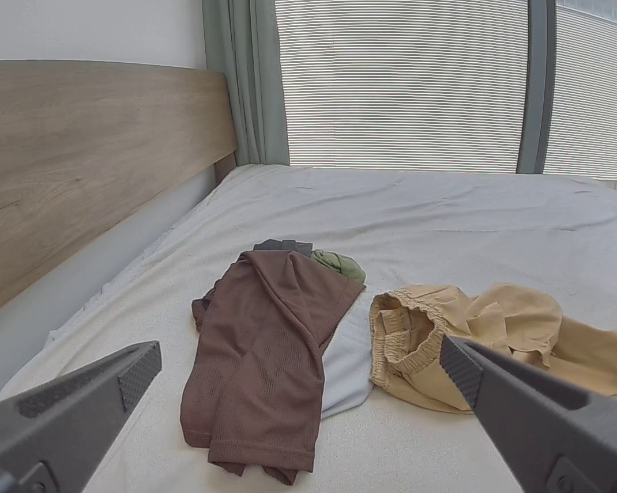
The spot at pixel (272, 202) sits 1.01 meters from the camera.
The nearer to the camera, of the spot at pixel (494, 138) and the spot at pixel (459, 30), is the spot at pixel (459, 30).
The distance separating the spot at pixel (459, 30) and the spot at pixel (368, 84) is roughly 0.56 meters.
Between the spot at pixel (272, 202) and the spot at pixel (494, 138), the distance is 1.28 meters.
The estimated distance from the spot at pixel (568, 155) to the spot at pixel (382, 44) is 1.22 meters.
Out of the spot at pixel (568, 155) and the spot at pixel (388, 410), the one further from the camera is the spot at pixel (568, 155).
